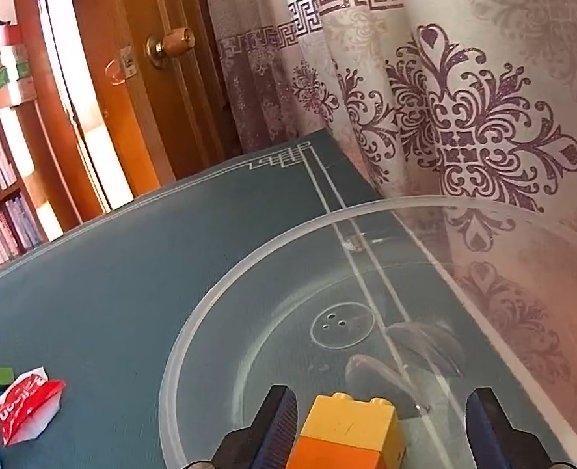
When point (454, 123) and point (90, 28) are compared by camera distance, the farther is point (90, 28).
When point (226, 112) and point (290, 413) are compared by camera distance, the farther is point (226, 112).
When point (51, 181) and point (161, 34) are compared by camera distance, the farther is point (51, 181).
In camera coordinates, point (339, 185) has a depth of 38.7 centimetres.
The actual distance between point (339, 185) and point (90, 28) is close to 182.5 centimetres.
Point (454, 123) and point (226, 112) sit about 82.4 centimetres from each other.
